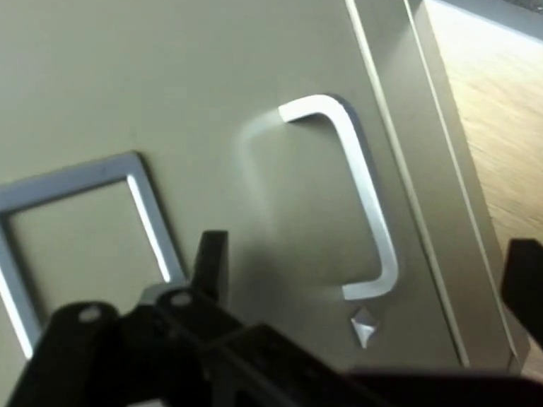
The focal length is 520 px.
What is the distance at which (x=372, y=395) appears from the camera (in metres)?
0.079

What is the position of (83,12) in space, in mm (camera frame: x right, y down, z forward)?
(-62, -63, 169)

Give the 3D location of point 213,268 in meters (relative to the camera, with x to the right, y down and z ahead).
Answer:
(-0.015, 0.017, 0.132)

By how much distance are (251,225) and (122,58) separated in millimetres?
80

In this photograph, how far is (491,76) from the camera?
1.338ft

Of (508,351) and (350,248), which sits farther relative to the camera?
(508,351)

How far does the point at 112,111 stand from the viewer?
17.0 cm

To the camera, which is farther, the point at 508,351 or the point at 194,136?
the point at 508,351

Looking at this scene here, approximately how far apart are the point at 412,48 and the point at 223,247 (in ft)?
0.949

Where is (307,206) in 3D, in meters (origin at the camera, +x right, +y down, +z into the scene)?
(0.016, 0.002, 0.242)

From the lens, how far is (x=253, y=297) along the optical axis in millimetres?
203

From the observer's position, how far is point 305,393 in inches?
3.20

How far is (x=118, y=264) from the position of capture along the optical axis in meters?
0.157

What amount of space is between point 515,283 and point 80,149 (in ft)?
0.447

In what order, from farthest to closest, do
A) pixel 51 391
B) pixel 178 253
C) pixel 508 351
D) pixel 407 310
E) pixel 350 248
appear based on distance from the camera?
pixel 508 351 → pixel 407 310 → pixel 350 248 → pixel 178 253 → pixel 51 391

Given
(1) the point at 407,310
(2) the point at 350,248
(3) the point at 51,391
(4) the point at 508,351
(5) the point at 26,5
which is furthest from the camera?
(4) the point at 508,351

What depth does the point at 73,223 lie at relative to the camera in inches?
5.85

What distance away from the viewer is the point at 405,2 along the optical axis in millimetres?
387

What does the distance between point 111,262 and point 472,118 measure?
0.351 meters

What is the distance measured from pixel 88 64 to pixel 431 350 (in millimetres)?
251

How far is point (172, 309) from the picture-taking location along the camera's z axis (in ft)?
0.366

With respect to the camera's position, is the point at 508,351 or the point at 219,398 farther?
the point at 508,351

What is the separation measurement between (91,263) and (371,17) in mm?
258
